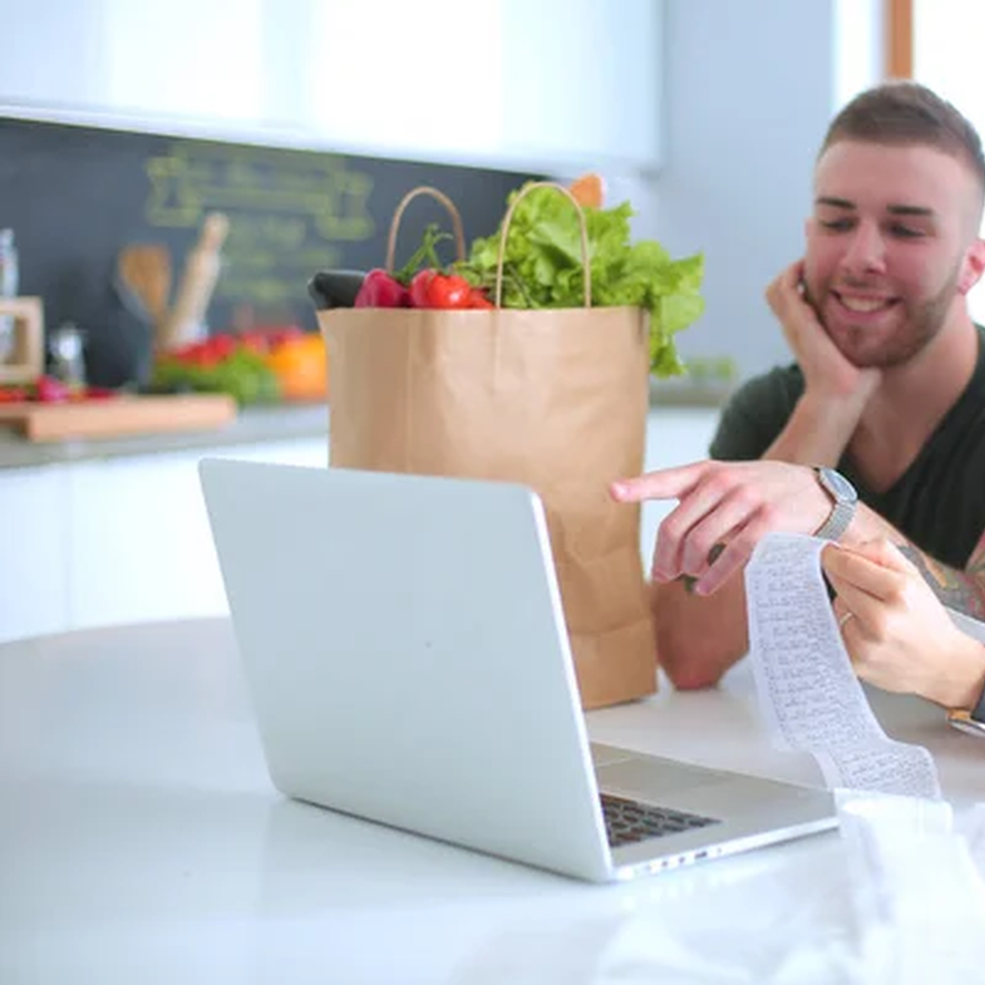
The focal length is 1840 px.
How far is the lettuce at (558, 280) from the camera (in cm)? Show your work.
Endpoints: (462, 265), (683, 366)
Physical size ≈ 20.9 cm
Size in the image = sqrt((683 - 462)^2 + (366 - 265)^2) = 243 px
Depth = focal length * physical size / size in the image = 1840 * 20.9 / 243 = 158.3 cm
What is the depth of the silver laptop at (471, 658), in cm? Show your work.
Endpoints: (234, 630), (832, 798)
Physical size ≈ 38.0 cm
Size in the image = sqrt((832 - 234)^2 + (798 - 630)^2) = 621 px
Depth = focal length * physical size / size in the image = 1840 * 38.0 / 621 = 112.6 cm
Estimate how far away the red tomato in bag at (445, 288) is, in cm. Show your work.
Endpoints: (410, 288), (473, 290)
Physical size ≈ 5.1 cm
Size in the image = sqrt((473 - 410)^2 + (290 - 288)^2) = 63 px
Depth = focal length * physical size / size in the image = 1840 * 5.1 / 63 = 149.0 cm
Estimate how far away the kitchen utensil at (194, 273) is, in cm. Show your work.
Endpoints: (223, 212), (177, 349)
Physical size ≈ 30.1 cm
Size in the image = sqrt((223 - 177)^2 + (349 - 212)^2) = 145 px
Depth = focal length * physical size / size in the image = 1840 * 30.1 / 145 = 382.0 cm
